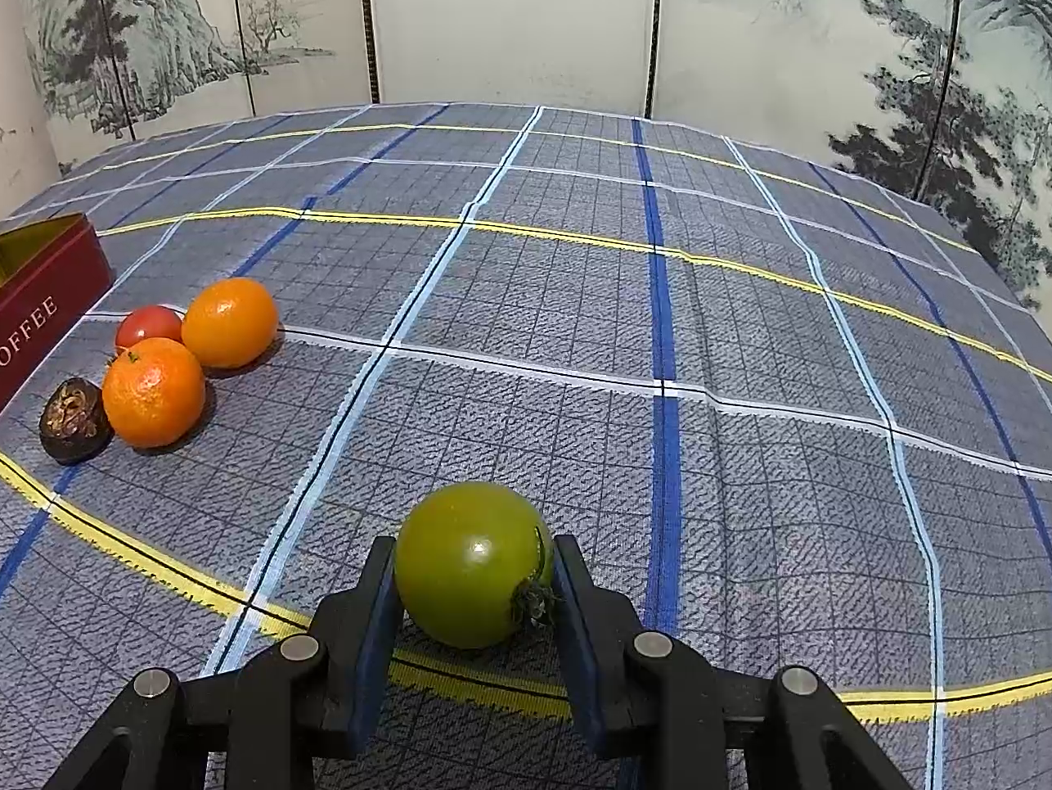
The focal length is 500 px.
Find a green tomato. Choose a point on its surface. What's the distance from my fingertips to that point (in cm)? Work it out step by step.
Where the fingertips would meet: pixel (475, 560), depth ≈ 12.9 cm
Green tomato: pixel (473, 540), depth ≈ 9.4 cm
Forward = object depth − fingertip depth = 9.4 − 12.9 = -3.5 cm
Right of the fingertips ≈ -0.1 cm
Down from the fingertips ≈ -1.4 cm
Total distance = √(forward² + right² + down²) = √((-3.5)² + (-0.1)² + (-1.4)²) = 3.8 cm
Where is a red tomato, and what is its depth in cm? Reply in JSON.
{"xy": [150, 322], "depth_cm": 16.9}
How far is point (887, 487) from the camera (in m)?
0.133
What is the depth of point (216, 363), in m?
0.170
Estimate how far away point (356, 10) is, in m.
0.672
